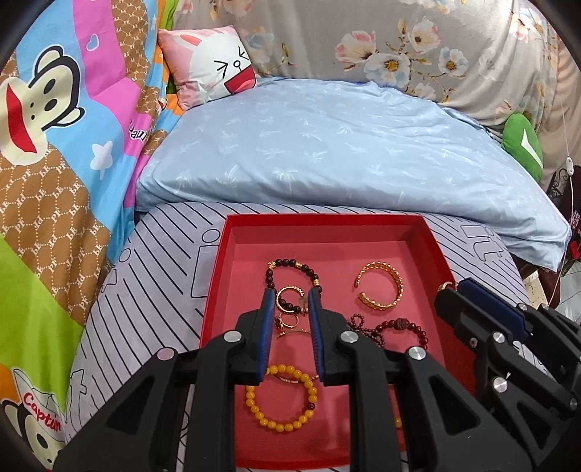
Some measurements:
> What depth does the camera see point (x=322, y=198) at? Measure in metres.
0.320 metres.
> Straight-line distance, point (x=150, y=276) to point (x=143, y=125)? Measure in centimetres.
32.6 centimetres.
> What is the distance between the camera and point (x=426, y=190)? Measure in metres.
0.314 metres.
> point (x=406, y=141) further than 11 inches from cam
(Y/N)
Y.
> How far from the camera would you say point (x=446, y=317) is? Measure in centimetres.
9.3 centimetres.
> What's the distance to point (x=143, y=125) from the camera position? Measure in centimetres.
34.8 centimetres.
